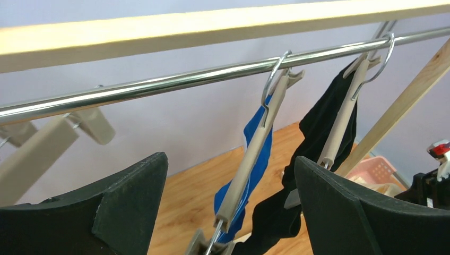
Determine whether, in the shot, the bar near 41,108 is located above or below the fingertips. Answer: above
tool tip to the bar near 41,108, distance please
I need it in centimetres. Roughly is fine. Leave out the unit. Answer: 10
